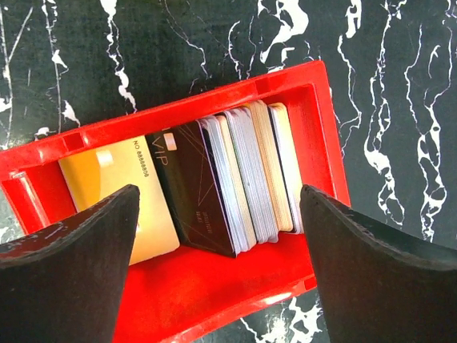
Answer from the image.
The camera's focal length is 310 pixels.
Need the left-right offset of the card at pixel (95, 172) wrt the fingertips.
left: 79 mm
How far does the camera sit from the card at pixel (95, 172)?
196 mm
